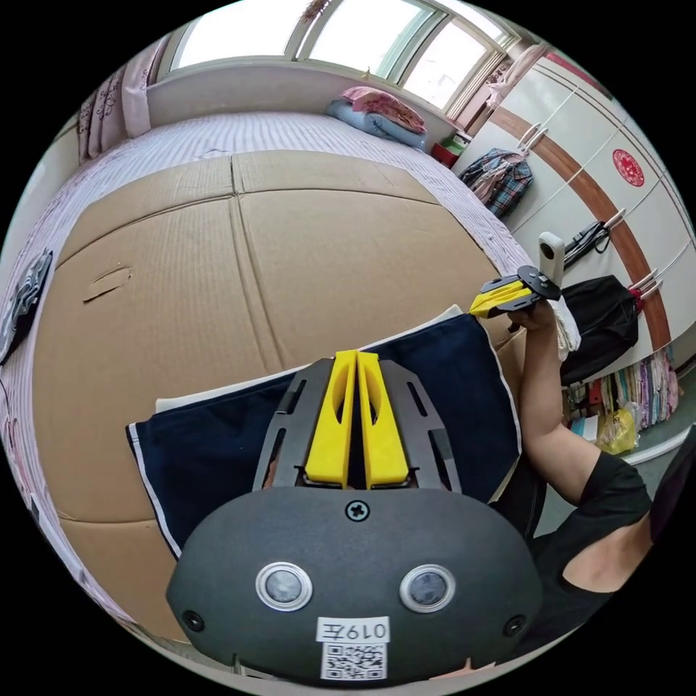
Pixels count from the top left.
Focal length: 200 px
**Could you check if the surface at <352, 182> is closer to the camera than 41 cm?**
No.

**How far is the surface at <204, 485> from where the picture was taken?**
Approx. 19.6 cm.

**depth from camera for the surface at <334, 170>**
Approx. 64.6 cm.

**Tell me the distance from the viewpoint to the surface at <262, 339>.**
Approx. 33.2 cm.

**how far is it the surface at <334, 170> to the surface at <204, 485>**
Approx. 104.5 cm.

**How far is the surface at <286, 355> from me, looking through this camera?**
Approx. 33.6 cm.

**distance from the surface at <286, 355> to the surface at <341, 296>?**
Approx. 17.2 cm.

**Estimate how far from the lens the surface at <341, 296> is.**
Approx. 41.7 cm.

